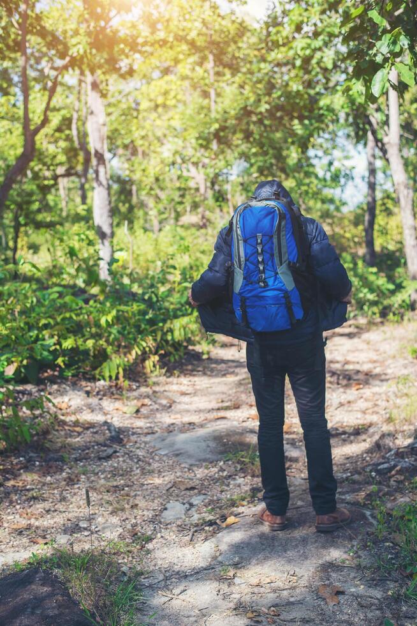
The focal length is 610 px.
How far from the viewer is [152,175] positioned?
1862cm

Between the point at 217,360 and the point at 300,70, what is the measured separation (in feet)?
20.9

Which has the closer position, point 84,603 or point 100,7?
point 84,603

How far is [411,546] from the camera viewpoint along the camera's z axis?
10.3ft

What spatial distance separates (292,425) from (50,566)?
3.05 m

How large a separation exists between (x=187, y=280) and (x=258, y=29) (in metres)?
8.20

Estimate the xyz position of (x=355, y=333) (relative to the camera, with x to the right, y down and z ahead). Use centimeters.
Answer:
(248, 35, 1023)

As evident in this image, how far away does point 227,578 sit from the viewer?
3.11 m

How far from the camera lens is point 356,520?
11.7ft

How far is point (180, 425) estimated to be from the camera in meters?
5.94

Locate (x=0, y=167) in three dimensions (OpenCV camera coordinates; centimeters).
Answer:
(-586, -410, 1706)

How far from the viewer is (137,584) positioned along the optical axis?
3137 mm

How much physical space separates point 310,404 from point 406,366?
418 cm

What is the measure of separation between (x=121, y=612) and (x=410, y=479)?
2.13m

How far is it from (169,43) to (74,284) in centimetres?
540

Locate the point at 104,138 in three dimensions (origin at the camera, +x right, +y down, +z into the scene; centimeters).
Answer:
(-194, -326, 1136)

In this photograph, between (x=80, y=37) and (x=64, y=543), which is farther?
(x=80, y=37)

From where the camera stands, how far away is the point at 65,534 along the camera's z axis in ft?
11.9

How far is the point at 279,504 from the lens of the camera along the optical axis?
3.56 meters

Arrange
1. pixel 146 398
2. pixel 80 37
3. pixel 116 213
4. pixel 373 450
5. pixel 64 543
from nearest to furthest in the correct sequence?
pixel 64 543 < pixel 373 450 < pixel 146 398 < pixel 80 37 < pixel 116 213

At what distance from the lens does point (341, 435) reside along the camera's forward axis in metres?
5.32

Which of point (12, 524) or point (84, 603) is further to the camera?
point (12, 524)

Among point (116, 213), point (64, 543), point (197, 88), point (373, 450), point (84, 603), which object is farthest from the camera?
point (116, 213)
